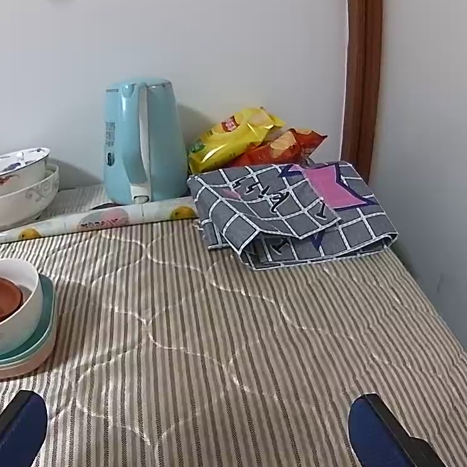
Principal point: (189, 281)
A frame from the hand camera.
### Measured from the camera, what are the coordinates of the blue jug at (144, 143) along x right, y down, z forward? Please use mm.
-82, -217, 546

